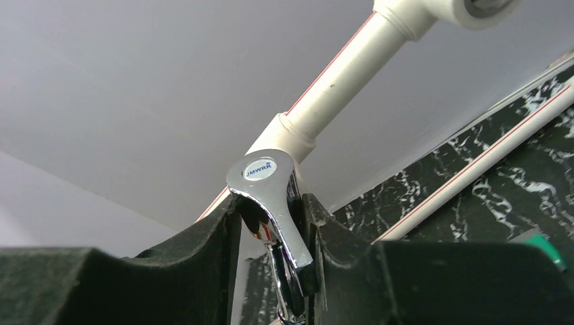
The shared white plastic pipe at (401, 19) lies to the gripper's right.
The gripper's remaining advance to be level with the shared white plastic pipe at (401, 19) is 7.8 cm.
